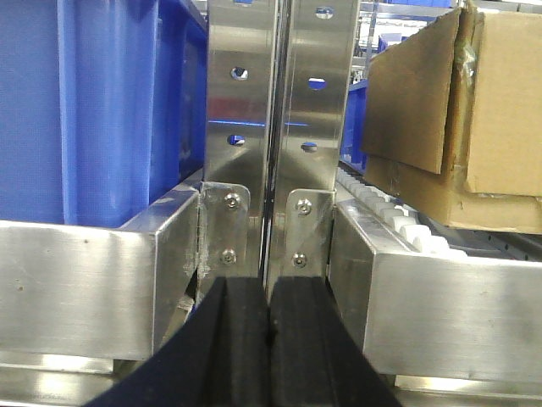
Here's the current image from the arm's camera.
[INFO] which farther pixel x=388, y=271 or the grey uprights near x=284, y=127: The grey uprights near x=284, y=127
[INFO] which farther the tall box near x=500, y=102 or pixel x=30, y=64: The tall box near x=500, y=102
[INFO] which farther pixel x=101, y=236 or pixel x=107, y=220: Pixel x=107, y=220
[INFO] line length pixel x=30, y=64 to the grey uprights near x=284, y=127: 170mm
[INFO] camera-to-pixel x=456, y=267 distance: 222mm
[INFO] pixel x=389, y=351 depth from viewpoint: 223mm
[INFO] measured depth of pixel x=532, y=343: 224mm
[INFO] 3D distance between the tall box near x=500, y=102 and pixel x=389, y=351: 226mm
